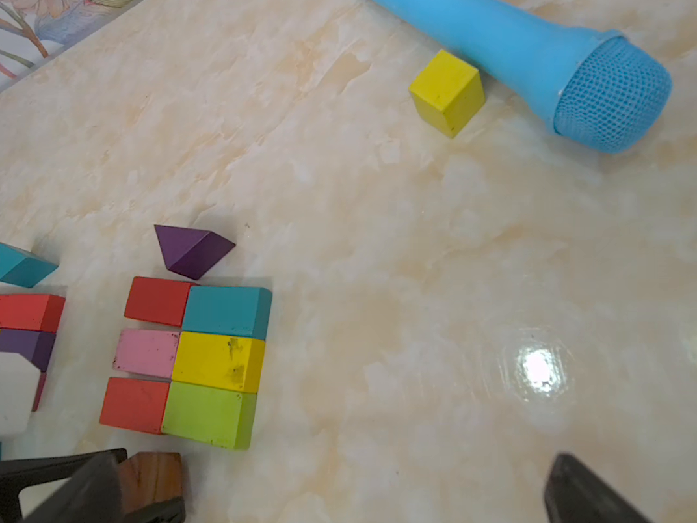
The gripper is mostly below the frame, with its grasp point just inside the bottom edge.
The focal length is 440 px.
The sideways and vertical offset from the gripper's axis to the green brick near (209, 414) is 77 mm to the left and 123 mm down.
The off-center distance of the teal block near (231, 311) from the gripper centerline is 68 mm to the left.
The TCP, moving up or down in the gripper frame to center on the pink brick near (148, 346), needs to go 114 mm down.
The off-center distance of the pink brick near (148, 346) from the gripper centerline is 132 mm to the left.
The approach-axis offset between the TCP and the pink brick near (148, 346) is 181 mm.
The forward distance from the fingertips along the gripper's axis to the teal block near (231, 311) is 172 mm.
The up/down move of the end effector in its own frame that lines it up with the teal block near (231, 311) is 80 mm down.
